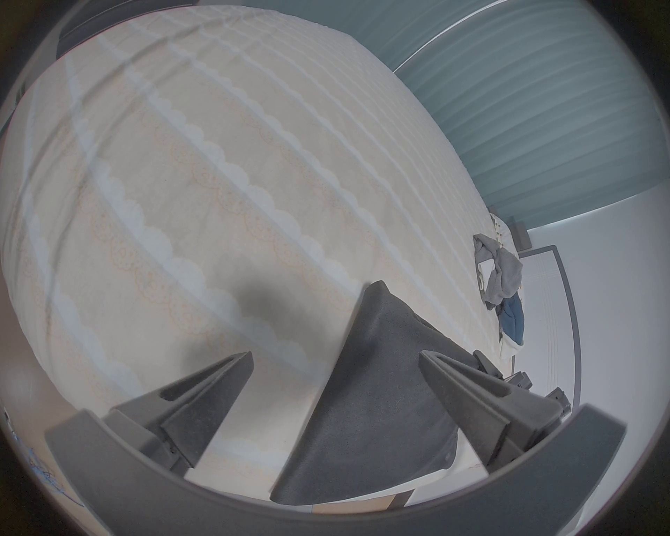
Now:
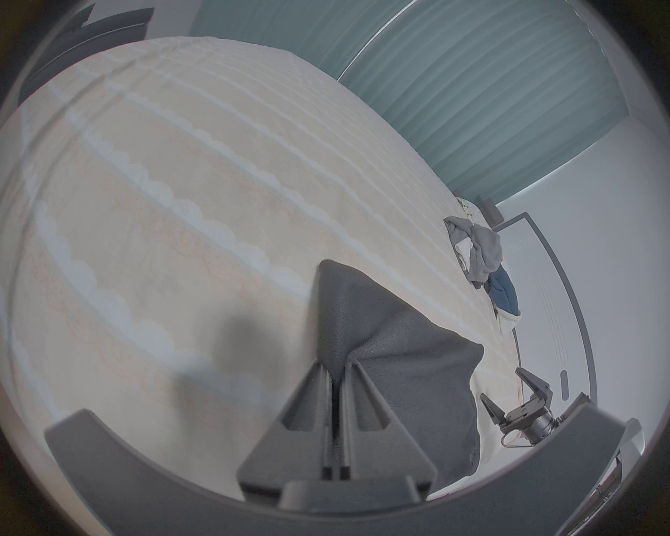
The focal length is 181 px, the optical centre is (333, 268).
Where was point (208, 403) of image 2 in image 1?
[262, 364]
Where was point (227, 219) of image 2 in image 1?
[295, 211]
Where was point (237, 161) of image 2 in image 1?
[304, 155]
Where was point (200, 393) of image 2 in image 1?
[257, 354]
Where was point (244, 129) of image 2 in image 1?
[310, 122]
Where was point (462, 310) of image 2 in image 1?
[470, 327]
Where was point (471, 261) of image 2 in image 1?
[490, 282]
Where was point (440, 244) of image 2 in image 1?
[464, 260]
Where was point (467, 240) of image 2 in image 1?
[491, 261]
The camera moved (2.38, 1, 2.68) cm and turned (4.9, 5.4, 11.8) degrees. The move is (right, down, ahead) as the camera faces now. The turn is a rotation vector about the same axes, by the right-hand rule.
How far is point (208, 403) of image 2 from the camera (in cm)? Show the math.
Same point in image 1: (262, 364)
Lens distortion: too large to triangulate
Estimated depth ≈ 6.9 cm
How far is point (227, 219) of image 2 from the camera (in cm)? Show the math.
Same point in image 1: (295, 211)
Lens distortion: too large to triangulate
Estimated depth ≈ 11.8 cm
